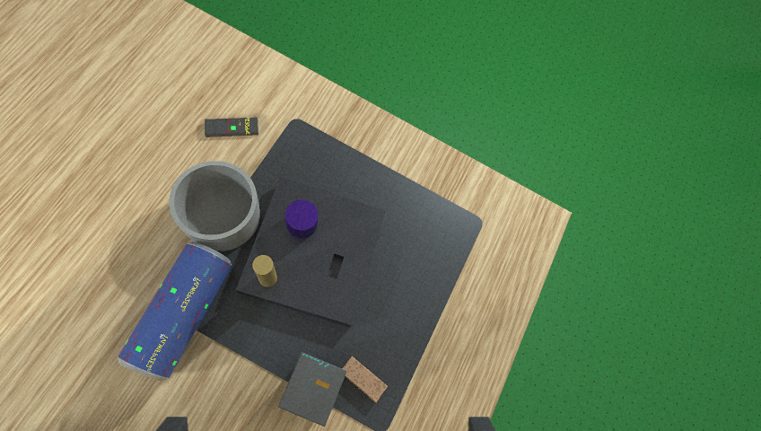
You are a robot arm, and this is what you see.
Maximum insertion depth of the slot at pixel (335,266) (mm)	14
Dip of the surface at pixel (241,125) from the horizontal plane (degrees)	0
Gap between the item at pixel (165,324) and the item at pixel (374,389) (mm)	154
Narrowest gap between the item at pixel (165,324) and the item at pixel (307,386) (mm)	111
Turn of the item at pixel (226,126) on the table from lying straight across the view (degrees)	7
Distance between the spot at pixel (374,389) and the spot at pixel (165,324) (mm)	222
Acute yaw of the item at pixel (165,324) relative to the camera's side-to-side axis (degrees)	67
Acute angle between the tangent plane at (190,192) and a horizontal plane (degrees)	87
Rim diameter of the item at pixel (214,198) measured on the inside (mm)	80
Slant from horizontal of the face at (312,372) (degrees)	0
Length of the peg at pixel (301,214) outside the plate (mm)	31
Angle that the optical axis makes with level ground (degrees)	69
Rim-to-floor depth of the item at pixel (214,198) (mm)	50
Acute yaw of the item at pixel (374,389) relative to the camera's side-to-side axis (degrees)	38
